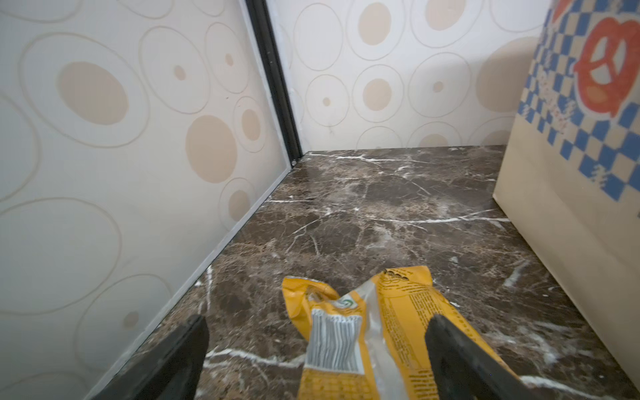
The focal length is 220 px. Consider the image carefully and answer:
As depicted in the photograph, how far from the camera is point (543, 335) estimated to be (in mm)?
169

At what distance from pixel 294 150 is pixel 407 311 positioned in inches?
18.48

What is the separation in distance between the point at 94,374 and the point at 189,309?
4.86 inches

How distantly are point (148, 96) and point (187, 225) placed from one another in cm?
17.2

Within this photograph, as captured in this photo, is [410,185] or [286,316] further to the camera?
[410,185]

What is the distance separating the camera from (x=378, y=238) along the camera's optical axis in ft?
0.915

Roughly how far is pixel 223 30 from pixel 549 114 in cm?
46.1

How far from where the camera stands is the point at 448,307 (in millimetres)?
168

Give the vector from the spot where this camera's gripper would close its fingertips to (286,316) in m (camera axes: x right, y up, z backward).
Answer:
(-0.031, -0.059, -0.128)

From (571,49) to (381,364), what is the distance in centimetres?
24.4

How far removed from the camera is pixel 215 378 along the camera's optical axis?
0.627ft

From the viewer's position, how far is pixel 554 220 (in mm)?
187

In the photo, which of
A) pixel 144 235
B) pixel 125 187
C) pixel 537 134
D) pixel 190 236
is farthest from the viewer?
pixel 190 236

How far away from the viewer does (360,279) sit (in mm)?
241

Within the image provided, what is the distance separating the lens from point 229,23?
40.1 cm

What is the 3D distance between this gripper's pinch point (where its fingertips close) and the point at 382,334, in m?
0.085

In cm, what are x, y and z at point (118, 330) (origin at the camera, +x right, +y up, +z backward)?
(-23.7, -14.7, -26.7)

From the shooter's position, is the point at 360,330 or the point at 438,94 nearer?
the point at 360,330

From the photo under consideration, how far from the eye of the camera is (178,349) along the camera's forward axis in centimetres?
7.5

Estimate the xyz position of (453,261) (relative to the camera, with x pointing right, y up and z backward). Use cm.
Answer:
(14.3, -6.2, -23.4)

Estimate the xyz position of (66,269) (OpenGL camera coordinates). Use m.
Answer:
(-0.253, -0.066, -0.225)

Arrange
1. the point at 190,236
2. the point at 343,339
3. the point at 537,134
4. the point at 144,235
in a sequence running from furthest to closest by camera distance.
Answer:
the point at 190,236 → the point at 144,235 → the point at 537,134 → the point at 343,339

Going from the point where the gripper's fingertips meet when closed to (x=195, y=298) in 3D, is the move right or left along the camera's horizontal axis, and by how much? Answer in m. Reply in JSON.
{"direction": "left", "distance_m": 0.145}

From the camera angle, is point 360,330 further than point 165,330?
No

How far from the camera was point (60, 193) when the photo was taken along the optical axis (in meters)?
0.219

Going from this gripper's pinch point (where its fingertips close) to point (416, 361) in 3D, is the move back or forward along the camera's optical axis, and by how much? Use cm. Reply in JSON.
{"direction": "forward", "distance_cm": 4.9}
